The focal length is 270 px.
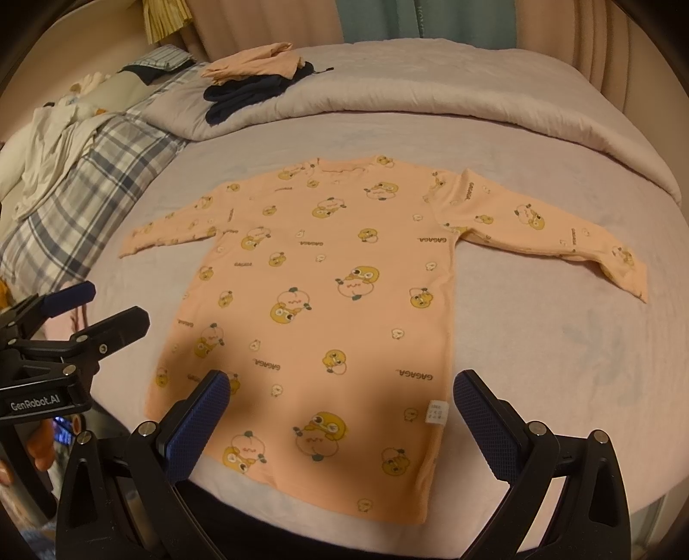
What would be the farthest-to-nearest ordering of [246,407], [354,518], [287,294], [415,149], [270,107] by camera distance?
[270,107] → [415,149] → [287,294] → [246,407] → [354,518]

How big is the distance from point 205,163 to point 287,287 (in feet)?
1.476

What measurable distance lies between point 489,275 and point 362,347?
0.465ft

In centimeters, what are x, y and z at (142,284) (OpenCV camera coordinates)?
(-34.0, -1.3, 35.7)

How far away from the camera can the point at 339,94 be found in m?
0.428

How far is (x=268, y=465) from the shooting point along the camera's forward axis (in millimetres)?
189

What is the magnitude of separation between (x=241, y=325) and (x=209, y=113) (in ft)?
1.931

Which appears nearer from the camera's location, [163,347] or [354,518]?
[354,518]

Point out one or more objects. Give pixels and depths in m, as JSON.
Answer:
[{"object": "small peach long-sleeved shirt", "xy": [327, 293], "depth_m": 0.258}]

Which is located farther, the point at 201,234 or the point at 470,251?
the point at 201,234

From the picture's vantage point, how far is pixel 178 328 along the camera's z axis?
286 millimetres

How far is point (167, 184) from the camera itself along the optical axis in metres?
0.511

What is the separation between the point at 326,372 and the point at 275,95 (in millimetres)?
600

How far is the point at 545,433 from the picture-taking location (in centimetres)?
5.7

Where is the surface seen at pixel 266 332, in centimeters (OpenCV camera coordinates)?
(-7.5, 4.0, 25.5)

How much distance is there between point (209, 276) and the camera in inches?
12.43

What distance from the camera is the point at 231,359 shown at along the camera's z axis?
0.817 feet

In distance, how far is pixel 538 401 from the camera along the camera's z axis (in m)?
0.163
